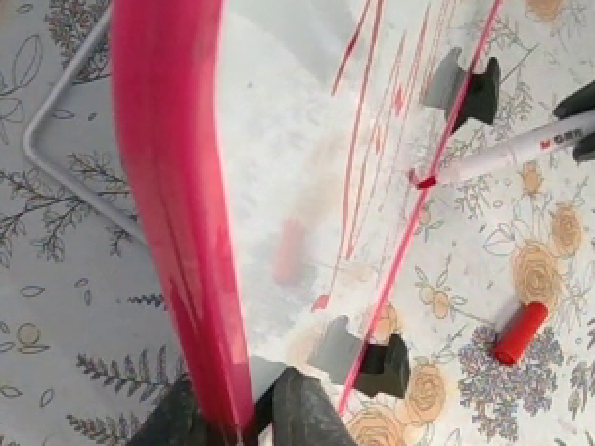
Out of the spot at pixel [137, 155] and the spot at pixel [98, 382], the one further from the camera is the spot at pixel [98, 382].
From the viewpoint of this photo, the spot at pixel [480, 427] is 398mm away.
In camera coordinates, the spot at pixel [190, 61] has a depth of 68mm.
The actual distance between the spot at pixel [81, 79] and the spot at pixel [480, 427] is close to 243mm.
The spot at pixel [466, 337] and the spot at pixel [411, 247] are 54mm apart.
The spot at pixel [137, 155] and the spot at pixel [98, 382] are 222mm apart.
Of the spot at pixel [81, 79] and the spot at pixel [466, 337], the camera is farther from the spot at pixel [466, 337].
The spot at pixel [411, 247] sits 388mm from the camera.
